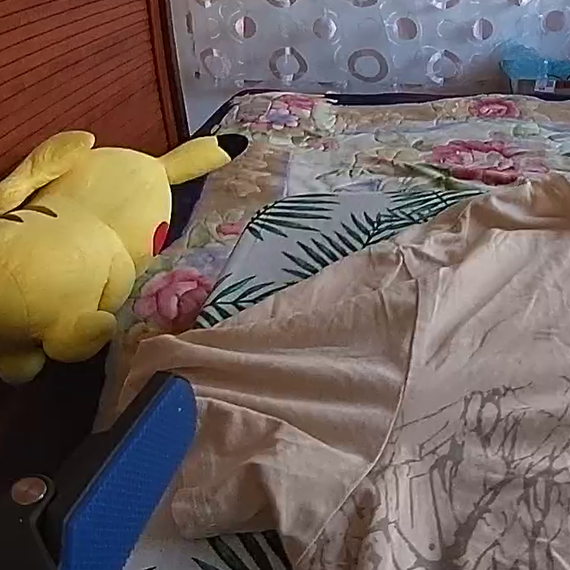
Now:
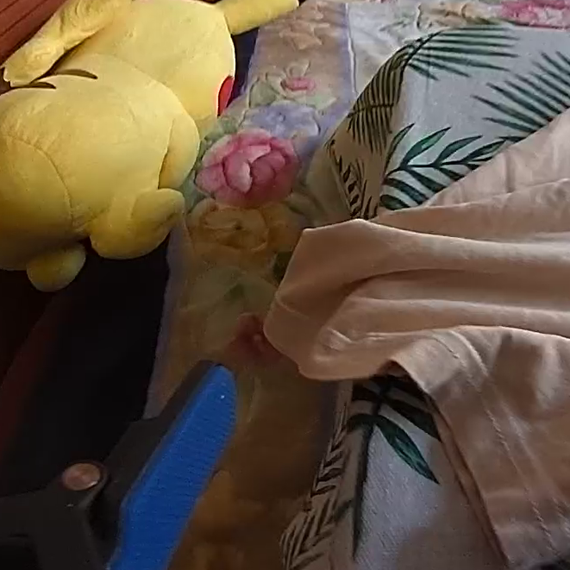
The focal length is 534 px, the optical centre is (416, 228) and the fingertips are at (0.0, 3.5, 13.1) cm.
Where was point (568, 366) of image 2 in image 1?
[248, 427]
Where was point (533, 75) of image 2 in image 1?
[335, 233]
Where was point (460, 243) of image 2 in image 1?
[216, 351]
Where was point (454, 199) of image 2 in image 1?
[228, 324]
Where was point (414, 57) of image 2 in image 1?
[255, 221]
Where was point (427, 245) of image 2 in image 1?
[195, 351]
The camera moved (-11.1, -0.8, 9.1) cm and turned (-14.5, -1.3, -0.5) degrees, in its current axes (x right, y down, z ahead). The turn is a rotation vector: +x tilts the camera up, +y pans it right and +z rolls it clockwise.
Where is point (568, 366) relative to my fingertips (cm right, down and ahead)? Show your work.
In image 1: (248, 427)
Lens distortion: too large to triangulate
Estimated depth ≈ 13.7 cm
Right of the camera ≈ 4.1 cm
Down from the camera ≈ 3.8 cm
Offset = (right, down, depth) - fingertips = (4.1, 3.8, 13.7) - (0.0, 3.5, 13.1) = (4.1, 0.3, 0.6) cm
Is that point where the fingertips would close? maybe
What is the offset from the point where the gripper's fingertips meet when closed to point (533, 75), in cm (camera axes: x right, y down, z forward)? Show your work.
In image 1: (335, 233)
Lens distortion: small
With the camera's turn undone = (335, 233) rotated by (14.5, 1.3, 0.5) degrees = (346, 95)
Parallax in x = 346 - 533 = -187 px
Pixels from centre = 346 - 416 = -70 px
Depth = (focal length × move right - pixels from centre × move ahead) / parallax = (534 × (-11.1) - (-70) × 9.1) / (-187) = (-5927.4 - (-637)) / (-187) = -5290.4 / (-187) = 28.3 cm
Right of the camera ≈ 6.5 cm
Down from the camera ≈ -8.5 cm
Offset = (right, down, depth) - fingertips = (6.5, -8.5, 28.3) - (0.0, 3.5, 13.1) = (6.5, -12.0, 15.2) cm
Is that point where the fingertips would close? no
